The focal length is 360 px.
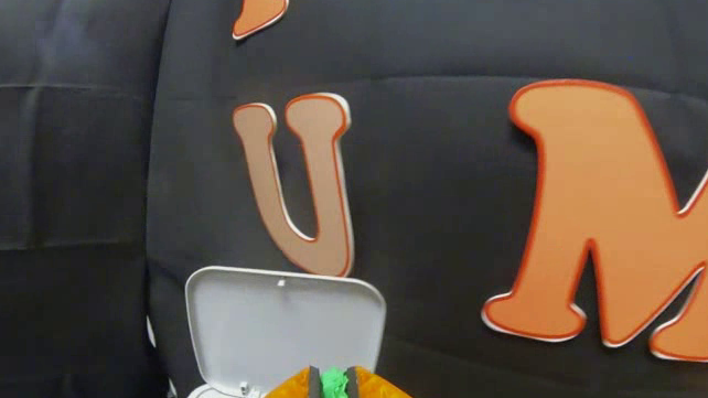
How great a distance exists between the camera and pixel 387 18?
392 mm

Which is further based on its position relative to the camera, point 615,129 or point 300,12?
point 300,12

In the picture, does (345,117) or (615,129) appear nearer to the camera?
(615,129)

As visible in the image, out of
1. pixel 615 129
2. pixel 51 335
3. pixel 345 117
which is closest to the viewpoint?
pixel 615 129

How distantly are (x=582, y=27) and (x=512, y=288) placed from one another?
1.178 feet

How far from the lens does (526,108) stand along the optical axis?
1.171 feet

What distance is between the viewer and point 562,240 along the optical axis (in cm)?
34.8

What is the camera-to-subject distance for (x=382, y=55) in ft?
1.318

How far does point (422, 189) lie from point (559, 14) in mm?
297

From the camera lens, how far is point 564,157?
0.339 m

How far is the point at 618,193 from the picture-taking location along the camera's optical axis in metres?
0.306

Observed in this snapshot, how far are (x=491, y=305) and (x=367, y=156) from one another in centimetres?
25.5

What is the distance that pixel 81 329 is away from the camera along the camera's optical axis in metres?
0.626

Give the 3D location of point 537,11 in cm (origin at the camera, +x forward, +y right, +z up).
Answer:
(32.1, 21.9, 24.7)

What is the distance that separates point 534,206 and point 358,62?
28.4cm

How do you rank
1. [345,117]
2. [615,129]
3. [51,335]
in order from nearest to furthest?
[615,129]
[345,117]
[51,335]

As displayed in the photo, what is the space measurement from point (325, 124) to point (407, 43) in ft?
0.503

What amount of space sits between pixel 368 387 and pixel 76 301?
853 mm

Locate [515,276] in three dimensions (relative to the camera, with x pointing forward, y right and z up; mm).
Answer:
(389, 196, -102)

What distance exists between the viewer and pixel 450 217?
40.6cm

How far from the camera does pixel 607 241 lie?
0.317m

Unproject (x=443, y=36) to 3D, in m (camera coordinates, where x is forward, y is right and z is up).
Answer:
(0.382, 0.112, 0.222)
